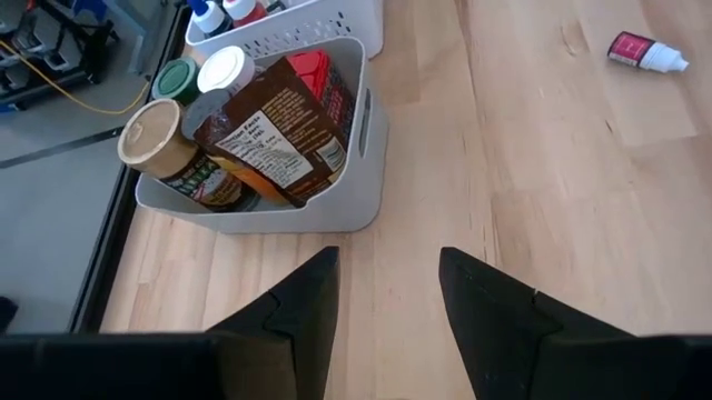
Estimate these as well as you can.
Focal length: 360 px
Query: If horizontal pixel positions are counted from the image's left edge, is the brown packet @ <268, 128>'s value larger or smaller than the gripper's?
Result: Smaller
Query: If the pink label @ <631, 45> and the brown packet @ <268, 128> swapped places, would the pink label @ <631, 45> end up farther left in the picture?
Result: Yes
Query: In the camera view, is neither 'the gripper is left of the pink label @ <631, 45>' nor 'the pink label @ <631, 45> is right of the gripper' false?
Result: Yes
